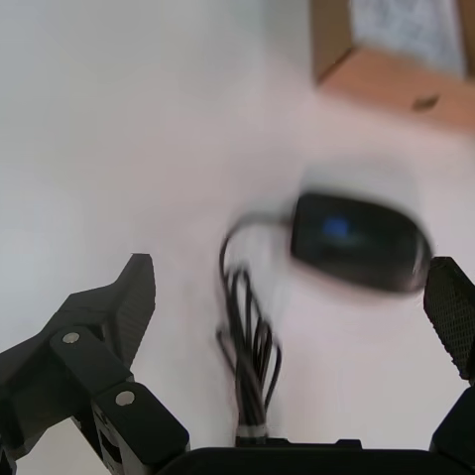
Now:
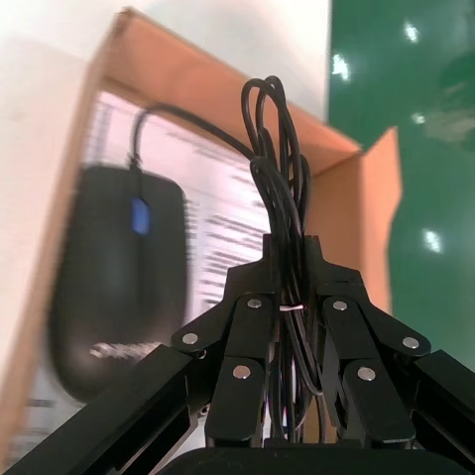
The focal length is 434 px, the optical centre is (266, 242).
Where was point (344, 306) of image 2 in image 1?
on the gripper
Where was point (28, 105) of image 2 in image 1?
out of view
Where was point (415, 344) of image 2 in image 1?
on the gripper
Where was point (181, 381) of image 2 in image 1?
on the gripper
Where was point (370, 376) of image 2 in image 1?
on the gripper
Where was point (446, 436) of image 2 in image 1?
on the gripper
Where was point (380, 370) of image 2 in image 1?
on the gripper
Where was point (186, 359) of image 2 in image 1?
on the gripper
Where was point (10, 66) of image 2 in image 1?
out of view
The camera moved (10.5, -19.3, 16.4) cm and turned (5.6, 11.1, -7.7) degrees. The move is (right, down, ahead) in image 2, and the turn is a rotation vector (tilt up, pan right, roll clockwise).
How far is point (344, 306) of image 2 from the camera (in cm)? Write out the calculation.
Same point in image 1: it moves with the camera, so can't triangulate
Depth by eye: about 11.2 cm
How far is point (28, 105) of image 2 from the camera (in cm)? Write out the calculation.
Same point in image 1: out of view, so can't triangulate
Depth by eye: about 22.3 cm
